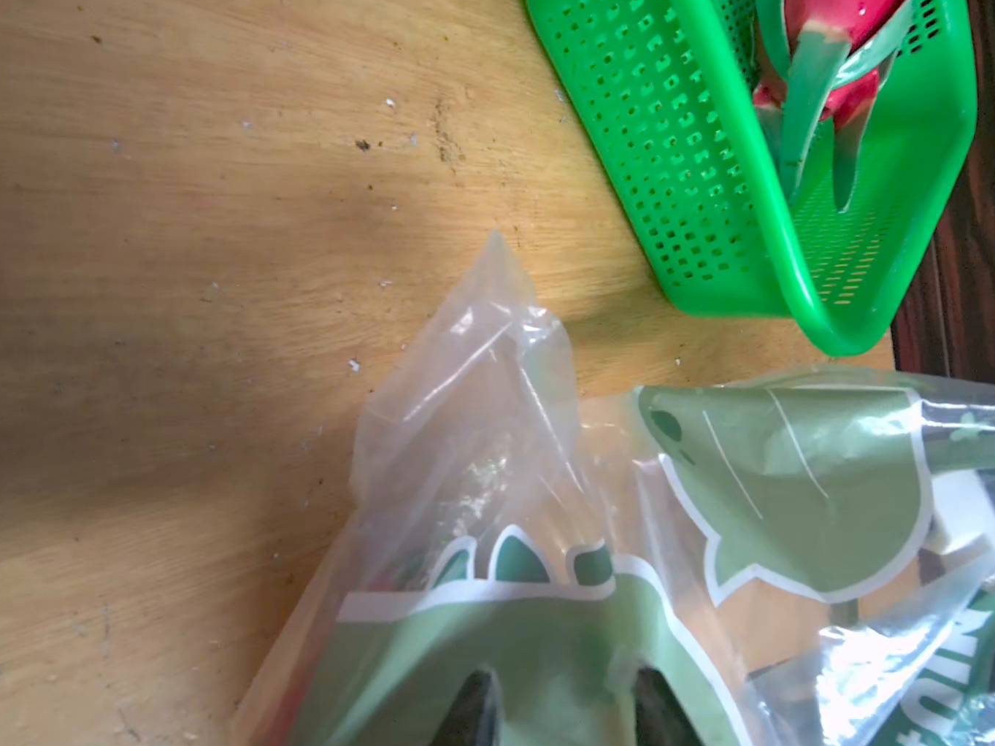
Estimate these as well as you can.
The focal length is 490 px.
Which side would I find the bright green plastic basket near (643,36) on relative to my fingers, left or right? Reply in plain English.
In the photo, the bright green plastic basket near (643,36) is found to the right of the gripper.

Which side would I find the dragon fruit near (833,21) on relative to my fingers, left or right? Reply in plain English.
In the photo, the dragon fruit near (833,21) is found to the right of the gripper.

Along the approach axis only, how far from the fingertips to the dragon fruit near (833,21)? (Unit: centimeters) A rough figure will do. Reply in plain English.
The approach depth from the fingertips to the dragon fruit near (833,21) is about 29 cm.

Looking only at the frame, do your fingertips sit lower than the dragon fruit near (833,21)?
Yes.

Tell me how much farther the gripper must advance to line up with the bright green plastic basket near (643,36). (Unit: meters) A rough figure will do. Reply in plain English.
Depth-wise, along the approach, the bright green plastic basket near (643,36) lies in front of the fingers by 0.17 m.

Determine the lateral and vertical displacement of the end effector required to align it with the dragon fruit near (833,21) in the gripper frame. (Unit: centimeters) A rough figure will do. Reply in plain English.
The sideways and vertical offset from the gripper's axis to the dragon fruit near (833,21) is 16 cm right and 15 cm up.

